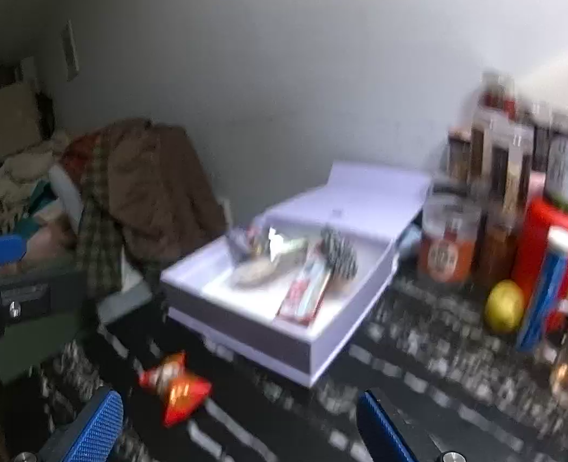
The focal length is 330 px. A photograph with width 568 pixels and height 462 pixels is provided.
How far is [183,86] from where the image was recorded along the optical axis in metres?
1.023

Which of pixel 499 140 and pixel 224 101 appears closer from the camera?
pixel 499 140

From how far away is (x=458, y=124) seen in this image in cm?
54.4

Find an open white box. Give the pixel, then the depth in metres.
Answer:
(333, 343), 0.324 metres

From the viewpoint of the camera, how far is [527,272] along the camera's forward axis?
33.1 centimetres

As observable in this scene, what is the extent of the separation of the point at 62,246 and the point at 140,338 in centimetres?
81.6

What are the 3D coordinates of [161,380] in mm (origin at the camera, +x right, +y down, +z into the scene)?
(-113, 137, 272)

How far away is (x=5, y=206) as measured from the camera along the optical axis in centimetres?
148.6

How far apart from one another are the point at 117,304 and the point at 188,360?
589 mm

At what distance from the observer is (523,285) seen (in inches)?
13.23

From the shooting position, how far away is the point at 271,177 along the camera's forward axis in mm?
926

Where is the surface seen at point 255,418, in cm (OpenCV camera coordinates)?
(-2.3, 16.6, 26.3)

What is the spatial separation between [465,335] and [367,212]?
0.254 m

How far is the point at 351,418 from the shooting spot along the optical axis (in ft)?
0.845

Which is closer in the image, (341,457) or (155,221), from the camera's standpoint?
(341,457)

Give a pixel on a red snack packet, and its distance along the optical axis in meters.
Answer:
[175,387], 0.262 meters

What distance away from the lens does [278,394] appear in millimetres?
289

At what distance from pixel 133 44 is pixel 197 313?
125.3 cm

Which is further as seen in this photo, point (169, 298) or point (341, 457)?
point (169, 298)
